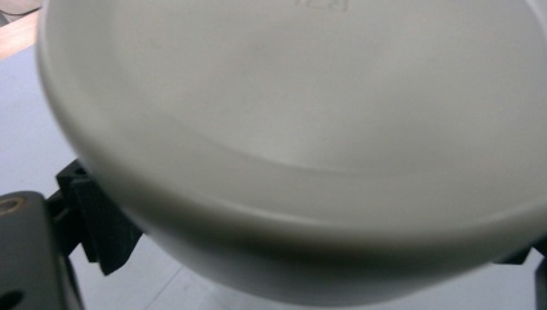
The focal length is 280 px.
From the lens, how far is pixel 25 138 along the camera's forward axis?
0.774 ft

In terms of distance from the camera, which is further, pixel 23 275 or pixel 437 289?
pixel 437 289

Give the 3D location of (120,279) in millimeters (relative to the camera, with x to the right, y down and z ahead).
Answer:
(-99, 80, 180)

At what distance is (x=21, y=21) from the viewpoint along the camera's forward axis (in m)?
0.346

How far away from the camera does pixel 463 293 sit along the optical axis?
182mm

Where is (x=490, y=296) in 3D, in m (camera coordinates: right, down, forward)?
(0.142, 0.092, 0.182)

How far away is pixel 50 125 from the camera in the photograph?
0.804 feet

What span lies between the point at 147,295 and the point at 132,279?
1.5 centimetres

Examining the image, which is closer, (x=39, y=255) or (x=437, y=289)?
(x=39, y=255)

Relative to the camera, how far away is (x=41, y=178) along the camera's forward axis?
21.7cm

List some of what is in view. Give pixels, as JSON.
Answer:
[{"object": "white bowl", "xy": [310, 129]}]

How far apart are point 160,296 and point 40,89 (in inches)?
9.23

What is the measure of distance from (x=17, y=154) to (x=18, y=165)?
12mm

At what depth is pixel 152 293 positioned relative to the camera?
0.176m

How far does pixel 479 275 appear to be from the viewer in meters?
0.189

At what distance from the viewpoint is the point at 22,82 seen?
0.272 meters

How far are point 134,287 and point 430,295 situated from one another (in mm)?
191
